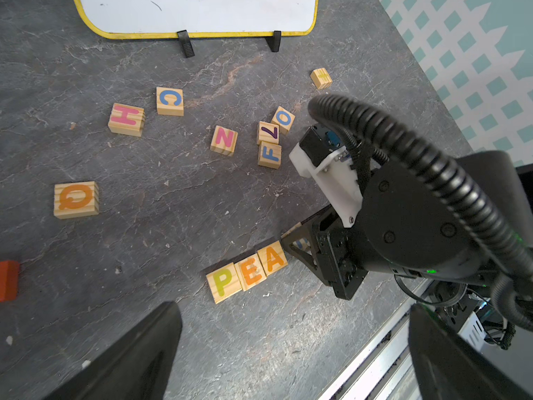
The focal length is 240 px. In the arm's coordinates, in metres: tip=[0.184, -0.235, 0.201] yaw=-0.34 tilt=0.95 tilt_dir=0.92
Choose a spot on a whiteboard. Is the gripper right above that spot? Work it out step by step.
Whiteboard: pixel (124, 8)
Spot straight below the gripper: (222, 303)
Gap right in the picture ≈ -0.154 m
Gap up in the picture ≈ 0.295 m
Picture right, in the arm's axes = (cos(yaw), sin(yaw)) = (cos(-0.34), sin(-0.34)) = (0.943, -0.333)
Picture up, in the arm's axes = (-sin(yaw), cos(yaw)) = (0.333, 0.943)
Move = gap right × picture right + gap up × picture up = -0.154 × (0.943, -0.333) + 0.295 × (0.333, 0.943) = (-0.047, 0.329) m
Target = tip + move = (0.184, -0.235) + (-0.047, 0.329) = (0.137, 0.094) m
Distance to move = √((-0.047)² + 0.329²) = 0.332 m
Lined up (within 0.02 m)? 0.332 ≥ 0.02, so no
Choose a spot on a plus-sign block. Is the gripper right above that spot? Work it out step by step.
Plus-sign block: pixel (320, 77)
Spot straight below the gripper: (222, 303)
Gap right in the picture ≈ 0.130 m
Gap up in the picture ≈ 0.343 m
Picture right, in the arm's axes = (cos(yaw), sin(yaw)) = (cos(-0.34), sin(-0.34)) = (0.943, -0.333)
Picture up, in the arm's axes = (-sin(yaw), cos(yaw)) = (0.333, 0.943)
Move = gap right × picture right + gap up × picture up = 0.130 × (0.943, -0.333) + 0.343 × (0.333, 0.943) = (0.237, 0.280) m
Target = tip + move = (0.184, -0.235) + (0.237, 0.280) = (0.421, 0.045) m
Distance to move = √(0.237² + 0.280²) = 0.367 m
Lined up (within 0.02 m)? 0.367 ≥ 0.02, so no
